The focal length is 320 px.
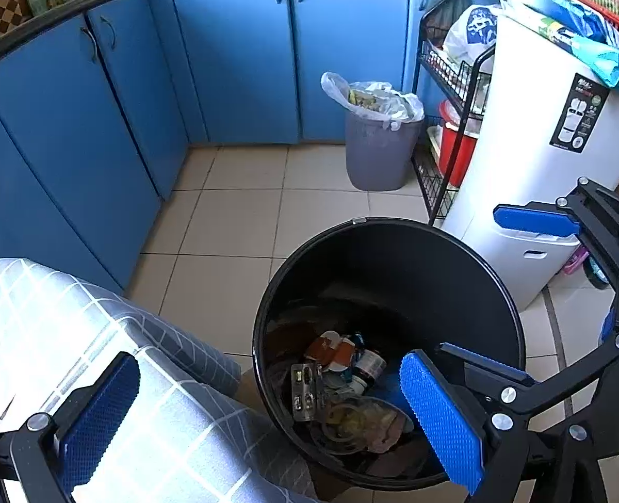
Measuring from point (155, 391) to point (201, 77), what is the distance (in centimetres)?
114.2

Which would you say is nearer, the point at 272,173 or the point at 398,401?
the point at 398,401

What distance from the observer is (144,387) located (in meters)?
0.126

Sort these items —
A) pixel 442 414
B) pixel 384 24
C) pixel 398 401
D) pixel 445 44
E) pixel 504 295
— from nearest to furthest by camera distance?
pixel 442 414, pixel 504 295, pixel 398 401, pixel 445 44, pixel 384 24

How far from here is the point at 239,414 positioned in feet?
0.582

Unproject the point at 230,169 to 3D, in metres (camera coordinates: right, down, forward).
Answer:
(-0.298, -0.321, 1.177)

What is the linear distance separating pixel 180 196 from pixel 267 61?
581mm

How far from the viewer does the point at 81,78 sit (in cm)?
52.0

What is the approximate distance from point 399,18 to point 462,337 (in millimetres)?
979

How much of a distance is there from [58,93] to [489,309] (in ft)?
2.697

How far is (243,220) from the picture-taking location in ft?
3.337

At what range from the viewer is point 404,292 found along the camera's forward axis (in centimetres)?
35.3

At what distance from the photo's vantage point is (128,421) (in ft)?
0.380

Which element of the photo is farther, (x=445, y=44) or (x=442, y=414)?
(x=445, y=44)

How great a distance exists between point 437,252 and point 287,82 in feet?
3.111

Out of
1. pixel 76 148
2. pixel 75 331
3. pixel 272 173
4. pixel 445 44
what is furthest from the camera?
pixel 272 173

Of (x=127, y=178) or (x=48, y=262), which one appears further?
(x=127, y=178)

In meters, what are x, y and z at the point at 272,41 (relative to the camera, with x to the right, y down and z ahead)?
(-0.096, -0.690, 0.871)

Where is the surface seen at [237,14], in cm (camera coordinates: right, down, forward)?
(-19.7, -76.2, 78.7)

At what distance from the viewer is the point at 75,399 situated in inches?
2.47

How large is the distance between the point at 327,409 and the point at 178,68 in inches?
44.91

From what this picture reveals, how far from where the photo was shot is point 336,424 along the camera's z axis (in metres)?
0.374

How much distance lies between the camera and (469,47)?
507 millimetres
